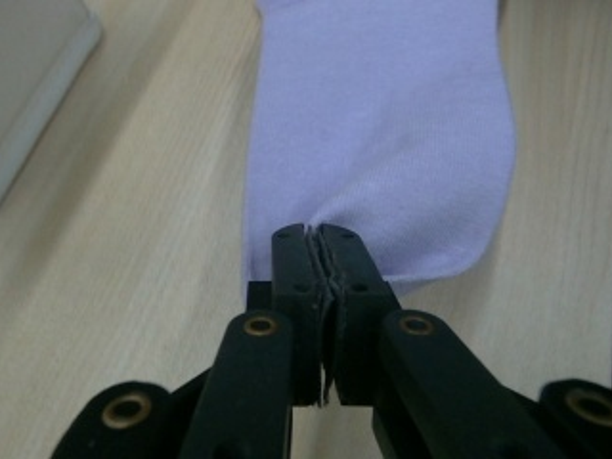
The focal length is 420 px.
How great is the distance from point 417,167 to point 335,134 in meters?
0.036

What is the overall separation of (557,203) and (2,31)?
0.194m

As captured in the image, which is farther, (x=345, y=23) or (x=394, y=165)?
(x=345, y=23)

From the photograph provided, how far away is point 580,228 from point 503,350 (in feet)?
0.167

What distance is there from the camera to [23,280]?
0.133 meters

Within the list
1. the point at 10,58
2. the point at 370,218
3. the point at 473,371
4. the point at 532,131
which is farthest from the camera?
the point at 532,131

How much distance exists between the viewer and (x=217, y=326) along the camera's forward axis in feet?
0.422

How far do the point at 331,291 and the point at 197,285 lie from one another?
64 mm

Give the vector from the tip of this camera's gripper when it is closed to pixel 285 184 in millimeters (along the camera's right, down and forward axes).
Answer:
(-8, -21, 13)

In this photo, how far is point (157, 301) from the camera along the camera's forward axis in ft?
0.430

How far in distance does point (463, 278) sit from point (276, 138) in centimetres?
7.6

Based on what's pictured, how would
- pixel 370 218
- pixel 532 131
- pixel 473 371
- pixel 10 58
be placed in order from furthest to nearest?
pixel 532 131, pixel 10 58, pixel 370 218, pixel 473 371

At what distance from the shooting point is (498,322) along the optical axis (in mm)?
131

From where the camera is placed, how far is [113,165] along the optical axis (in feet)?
0.492

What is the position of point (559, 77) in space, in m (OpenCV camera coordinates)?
(0.098, -0.059, 0.167)

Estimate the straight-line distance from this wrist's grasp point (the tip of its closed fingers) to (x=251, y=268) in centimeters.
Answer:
1.8

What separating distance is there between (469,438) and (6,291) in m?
0.144

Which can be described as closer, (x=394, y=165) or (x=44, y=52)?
(x=394, y=165)

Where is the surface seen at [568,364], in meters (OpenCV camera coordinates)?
(0.077, 0.040, 0.126)

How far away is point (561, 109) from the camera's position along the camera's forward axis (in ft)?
0.530

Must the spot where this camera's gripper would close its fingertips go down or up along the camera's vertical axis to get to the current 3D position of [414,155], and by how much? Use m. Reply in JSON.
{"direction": "up", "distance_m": 0.028}

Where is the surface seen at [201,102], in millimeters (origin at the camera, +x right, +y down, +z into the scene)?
(-41, -50, 161)

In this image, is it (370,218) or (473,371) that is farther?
(370,218)

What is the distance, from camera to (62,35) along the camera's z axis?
153mm

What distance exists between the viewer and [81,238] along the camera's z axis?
13.9 cm

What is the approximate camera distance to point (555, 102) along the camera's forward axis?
16.3 centimetres

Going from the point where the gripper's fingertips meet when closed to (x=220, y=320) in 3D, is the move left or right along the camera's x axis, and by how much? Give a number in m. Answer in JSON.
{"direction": "left", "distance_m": 0.029}
